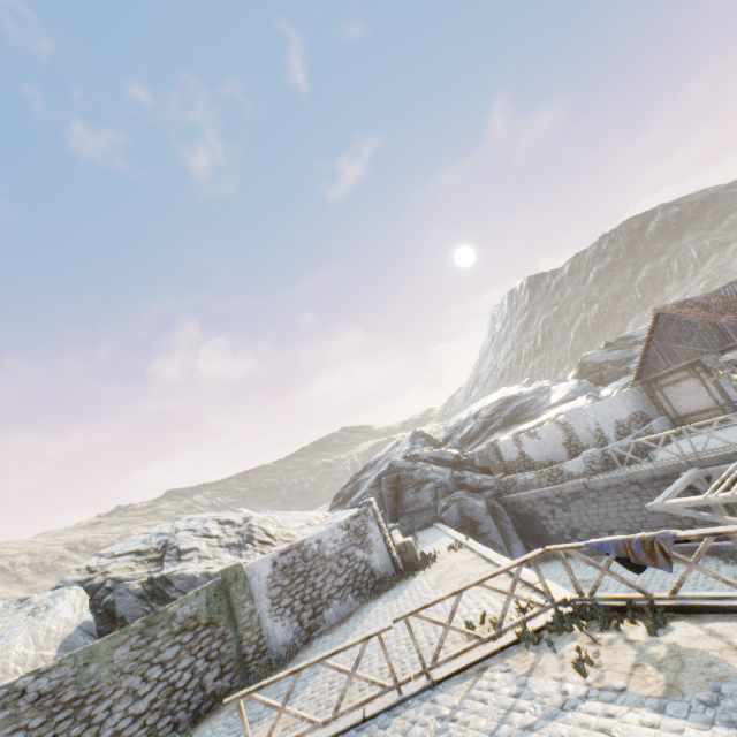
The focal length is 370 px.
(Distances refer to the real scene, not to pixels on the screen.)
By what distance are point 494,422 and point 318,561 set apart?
947 inches

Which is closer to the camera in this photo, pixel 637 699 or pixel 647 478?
pixel 637 699

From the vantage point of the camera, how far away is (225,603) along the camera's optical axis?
1143cm

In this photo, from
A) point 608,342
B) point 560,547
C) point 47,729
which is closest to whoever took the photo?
point 560,547

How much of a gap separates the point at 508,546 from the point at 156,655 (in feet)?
55.5

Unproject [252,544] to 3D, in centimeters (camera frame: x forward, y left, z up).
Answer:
(1916, 602, -913)

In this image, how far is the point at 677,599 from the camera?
243 inches

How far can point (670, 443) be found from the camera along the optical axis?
17.4 metres

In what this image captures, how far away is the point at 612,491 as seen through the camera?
1661cm

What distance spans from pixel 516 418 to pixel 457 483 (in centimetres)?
1223

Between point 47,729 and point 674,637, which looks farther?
point 47,729

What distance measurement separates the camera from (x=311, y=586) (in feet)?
42.7

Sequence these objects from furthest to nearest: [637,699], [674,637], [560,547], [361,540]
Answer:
[361,540] > [560,547] > [674,637] > [637,699]

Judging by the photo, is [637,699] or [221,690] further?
[221,690]

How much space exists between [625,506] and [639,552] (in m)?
12.0

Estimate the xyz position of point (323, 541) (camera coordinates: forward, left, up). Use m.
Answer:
(13.96, 1.72, -6.57)

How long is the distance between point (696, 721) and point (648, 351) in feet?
62.8

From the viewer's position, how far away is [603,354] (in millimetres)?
37406

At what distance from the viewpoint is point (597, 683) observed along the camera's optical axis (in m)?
5.38

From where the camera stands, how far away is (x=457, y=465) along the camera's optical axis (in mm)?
25516

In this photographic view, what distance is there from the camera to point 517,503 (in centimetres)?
2139

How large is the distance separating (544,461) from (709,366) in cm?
885

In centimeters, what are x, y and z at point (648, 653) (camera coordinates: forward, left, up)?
(552, -420, -427)
